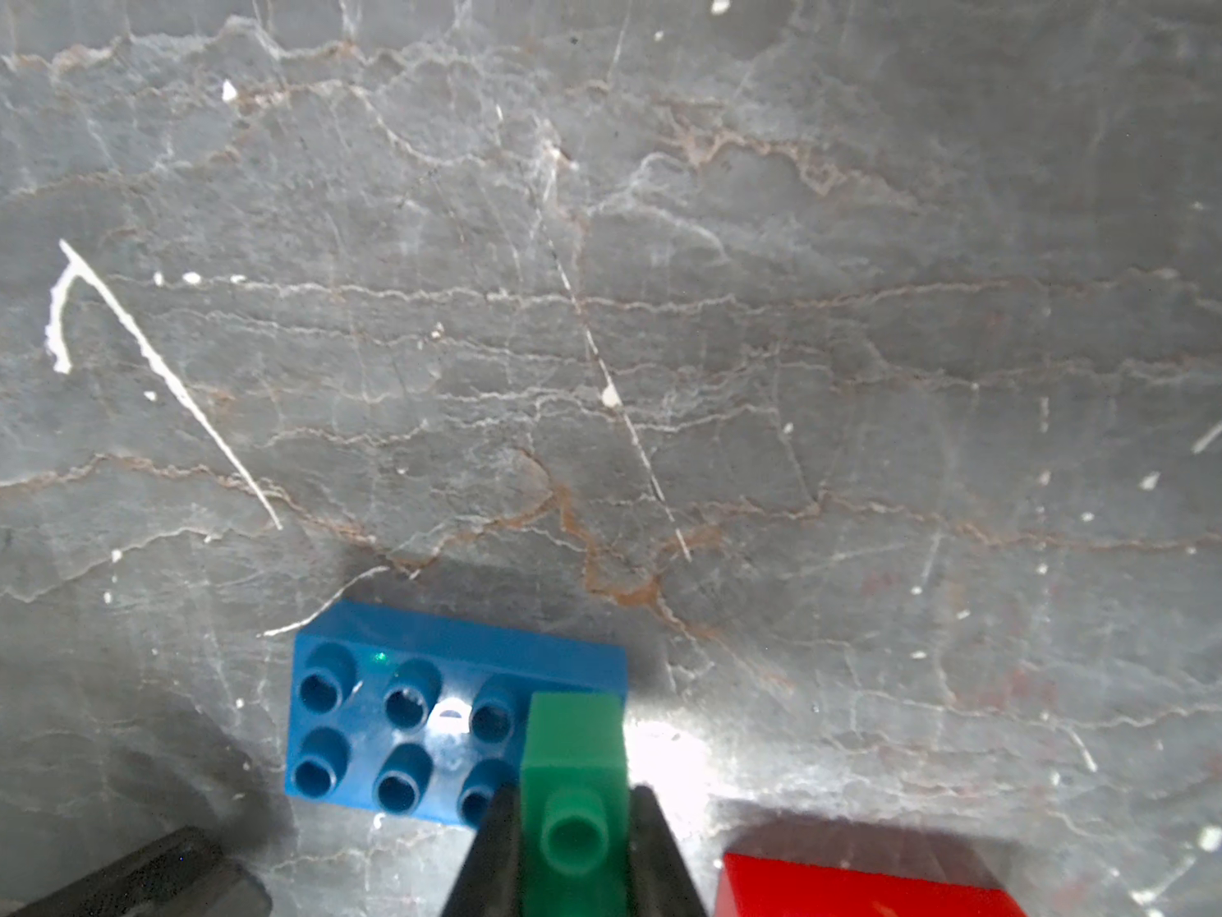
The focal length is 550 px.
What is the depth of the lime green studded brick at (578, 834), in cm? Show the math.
Real span ~ 1.5 cm
Opposite edges: (523, 834), (627, 834)
Span in the image = 627 - 523 = 104 px
Depth = focal length * real span / span in the image = 550 * 1.5 / 104 = 7.9 cm
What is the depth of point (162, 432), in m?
0.114
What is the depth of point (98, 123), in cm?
10.6
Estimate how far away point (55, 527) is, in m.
0.118
